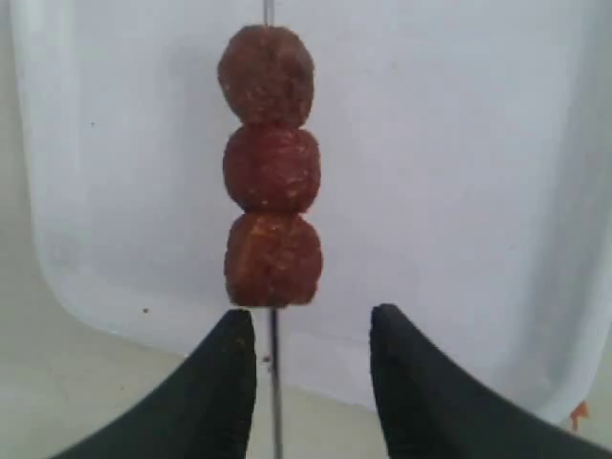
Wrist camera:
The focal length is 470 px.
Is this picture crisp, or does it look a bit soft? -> A bit soft and blurry
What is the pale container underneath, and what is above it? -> A skewer with reddish-brown pieces on it is above a white tray.
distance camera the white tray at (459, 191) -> I'd say 13.4 cm.
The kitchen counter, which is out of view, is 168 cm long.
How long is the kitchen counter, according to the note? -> 168 cm
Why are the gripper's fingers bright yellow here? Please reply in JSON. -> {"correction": "The gripper's fingers are not bright yellow; they are black."}
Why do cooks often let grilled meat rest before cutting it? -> Resting helps the meat keep more of its juices when it is cut.
